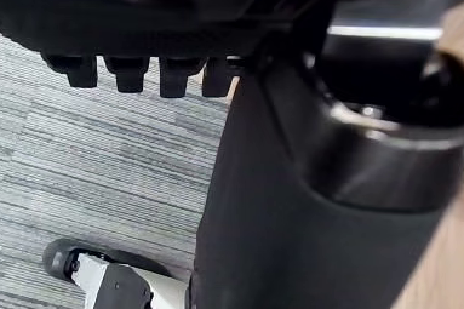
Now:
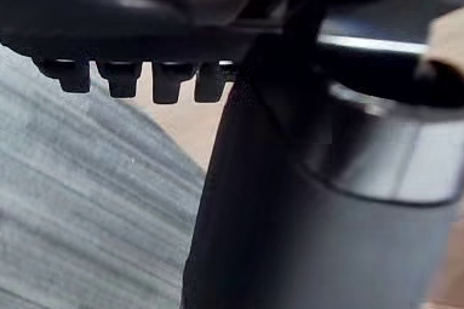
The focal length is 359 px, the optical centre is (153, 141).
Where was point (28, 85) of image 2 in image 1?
[111, 112]
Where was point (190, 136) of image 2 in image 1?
hidden
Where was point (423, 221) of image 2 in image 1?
moved
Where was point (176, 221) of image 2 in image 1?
hidden
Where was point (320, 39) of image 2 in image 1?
moved
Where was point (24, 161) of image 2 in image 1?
[127, 190]
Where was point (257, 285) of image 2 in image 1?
on the gripper
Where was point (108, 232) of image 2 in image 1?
hidden
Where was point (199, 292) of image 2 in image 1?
on the gripper
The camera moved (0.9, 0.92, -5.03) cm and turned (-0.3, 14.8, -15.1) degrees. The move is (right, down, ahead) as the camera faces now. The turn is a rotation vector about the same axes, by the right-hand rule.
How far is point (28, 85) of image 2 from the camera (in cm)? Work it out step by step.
In image 1: (111, 112)
Lens distortion: small
Without the rotation = (111, 112) rotated by (0.3, -14.8, 15.1) degrees = (23, 85)
Parallax in x = 23 − 28 = -5 px, too small to triangulate
Depth by eye ≈ 59.4 cm
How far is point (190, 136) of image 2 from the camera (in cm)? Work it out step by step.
In image 1: hidden, so can't triangulate
Depth by eye ≈ 59.7 cm
